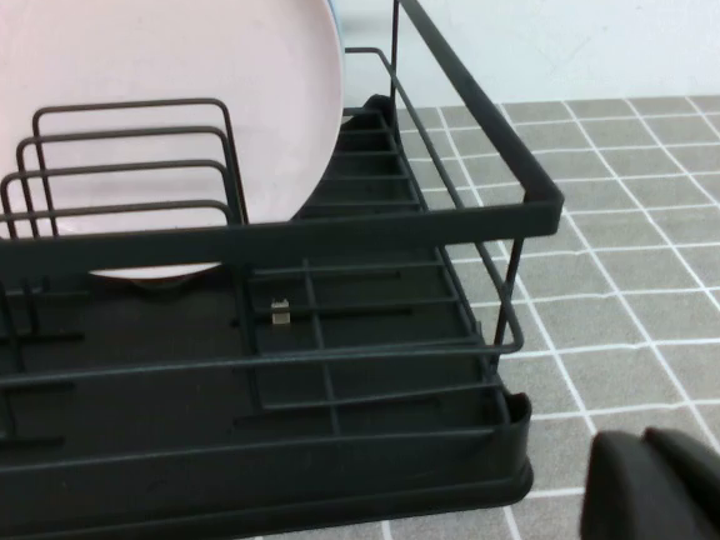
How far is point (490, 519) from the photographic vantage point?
0.324 m

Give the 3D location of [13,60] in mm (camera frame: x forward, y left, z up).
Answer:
(356, 162, 98)

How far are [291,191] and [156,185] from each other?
70 millimetres

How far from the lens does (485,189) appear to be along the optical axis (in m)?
0.541

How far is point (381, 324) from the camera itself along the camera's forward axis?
400 mm

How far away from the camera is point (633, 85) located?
651 millimetres

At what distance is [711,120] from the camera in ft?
2.118

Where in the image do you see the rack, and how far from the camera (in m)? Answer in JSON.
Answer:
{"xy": [320, 234], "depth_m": 0.253}

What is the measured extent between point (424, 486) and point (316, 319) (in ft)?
0.362

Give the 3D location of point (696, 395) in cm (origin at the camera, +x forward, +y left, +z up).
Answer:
(39.0, -17.0, -6.4)

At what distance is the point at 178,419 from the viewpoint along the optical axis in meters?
0.337

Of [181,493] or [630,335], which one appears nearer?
[181,493]

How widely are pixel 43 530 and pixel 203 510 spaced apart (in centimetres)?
6.2

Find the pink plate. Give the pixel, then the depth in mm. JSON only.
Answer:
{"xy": [134, 54], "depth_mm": 368}

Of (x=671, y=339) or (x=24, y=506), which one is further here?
(x=671, y=339)

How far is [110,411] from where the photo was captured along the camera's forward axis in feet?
1.107

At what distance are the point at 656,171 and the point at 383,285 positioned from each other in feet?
0.874

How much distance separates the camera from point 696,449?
10.8 centimetres
